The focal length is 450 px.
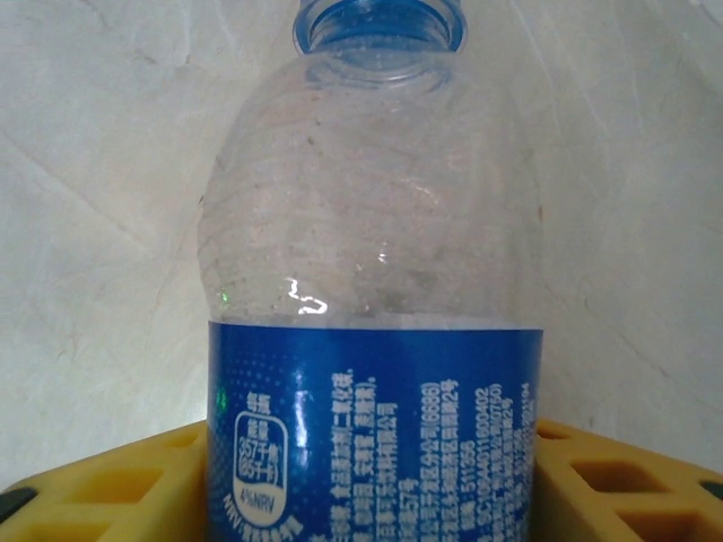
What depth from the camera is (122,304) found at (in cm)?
13.5

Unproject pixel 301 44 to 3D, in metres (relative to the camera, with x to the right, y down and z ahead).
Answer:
(-0.016, -0.064, 0.124)

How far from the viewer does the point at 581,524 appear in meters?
0.056

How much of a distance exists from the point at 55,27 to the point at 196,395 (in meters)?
0.131

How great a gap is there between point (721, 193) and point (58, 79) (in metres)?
0.193

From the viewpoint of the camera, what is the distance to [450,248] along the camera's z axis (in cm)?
6.9

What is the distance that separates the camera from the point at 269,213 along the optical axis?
0.238 ft

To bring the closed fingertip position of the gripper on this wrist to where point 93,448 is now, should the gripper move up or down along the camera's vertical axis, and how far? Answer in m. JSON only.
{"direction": "down", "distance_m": 0.019}

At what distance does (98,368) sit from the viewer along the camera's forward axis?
0.136m

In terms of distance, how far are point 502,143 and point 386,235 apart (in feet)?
0.184

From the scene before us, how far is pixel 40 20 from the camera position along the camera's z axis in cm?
14.9

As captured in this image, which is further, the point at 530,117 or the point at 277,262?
the point at 530,117

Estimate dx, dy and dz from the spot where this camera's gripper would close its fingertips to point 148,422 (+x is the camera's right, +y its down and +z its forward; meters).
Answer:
(-0.063, 0.010, 0.039)

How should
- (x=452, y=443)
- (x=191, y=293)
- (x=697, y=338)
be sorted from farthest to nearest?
(x=191, y=293) → (x=697, y=338) → (x=452, y=443)

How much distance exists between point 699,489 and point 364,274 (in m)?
0.054

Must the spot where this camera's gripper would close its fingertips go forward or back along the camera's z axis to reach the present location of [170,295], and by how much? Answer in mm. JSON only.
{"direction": "forward", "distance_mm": 39}

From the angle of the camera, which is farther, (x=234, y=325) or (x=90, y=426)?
(x=90, y=426)

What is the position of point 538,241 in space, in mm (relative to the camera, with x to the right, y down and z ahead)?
(44, -8, 108)

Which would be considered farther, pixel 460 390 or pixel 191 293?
pixel 191 293

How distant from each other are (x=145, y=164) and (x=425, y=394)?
0.120 m

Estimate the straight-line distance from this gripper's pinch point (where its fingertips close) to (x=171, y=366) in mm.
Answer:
68

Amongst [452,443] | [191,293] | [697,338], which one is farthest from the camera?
[191,293]

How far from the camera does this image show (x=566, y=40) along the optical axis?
0.110 metres

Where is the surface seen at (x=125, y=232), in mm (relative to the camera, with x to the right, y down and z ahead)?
(-71, -13, 137)

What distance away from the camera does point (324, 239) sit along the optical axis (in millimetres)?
68

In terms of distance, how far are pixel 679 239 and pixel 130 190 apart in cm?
15.0

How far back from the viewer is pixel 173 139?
134 millimetres
